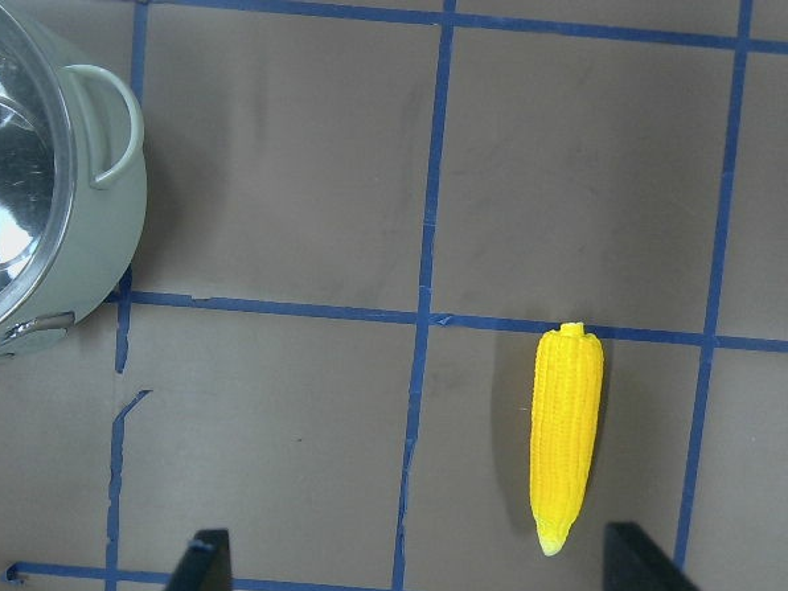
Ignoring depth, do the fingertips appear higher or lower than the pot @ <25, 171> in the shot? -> lower
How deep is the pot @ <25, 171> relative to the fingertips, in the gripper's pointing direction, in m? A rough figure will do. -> 0.30
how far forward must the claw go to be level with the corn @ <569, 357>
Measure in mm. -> 299
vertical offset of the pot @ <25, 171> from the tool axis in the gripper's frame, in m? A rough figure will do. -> up by 0.14
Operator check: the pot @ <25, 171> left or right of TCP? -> left
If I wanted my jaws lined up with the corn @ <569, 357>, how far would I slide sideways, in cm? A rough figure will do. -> right by 14
